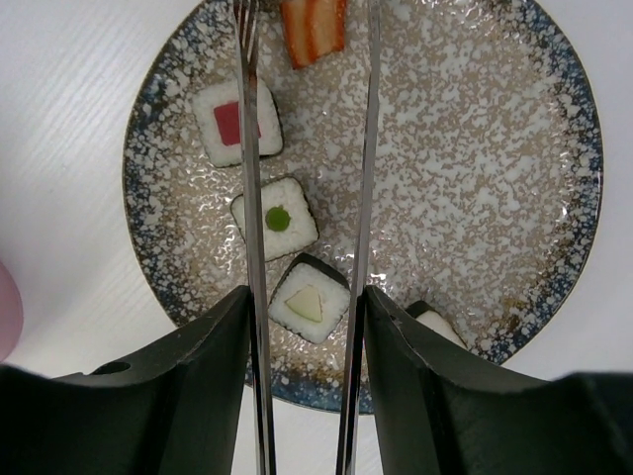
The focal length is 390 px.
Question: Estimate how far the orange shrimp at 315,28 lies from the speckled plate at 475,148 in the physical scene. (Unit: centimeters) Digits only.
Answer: 11.5

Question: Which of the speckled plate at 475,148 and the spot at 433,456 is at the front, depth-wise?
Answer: spot at 433,456

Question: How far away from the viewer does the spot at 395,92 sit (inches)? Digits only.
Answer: 8.8

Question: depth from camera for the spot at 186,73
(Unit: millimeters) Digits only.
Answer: 213

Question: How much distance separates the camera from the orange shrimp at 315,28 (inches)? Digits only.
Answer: 8.1

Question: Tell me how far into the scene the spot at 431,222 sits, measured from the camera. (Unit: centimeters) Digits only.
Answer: 23.8

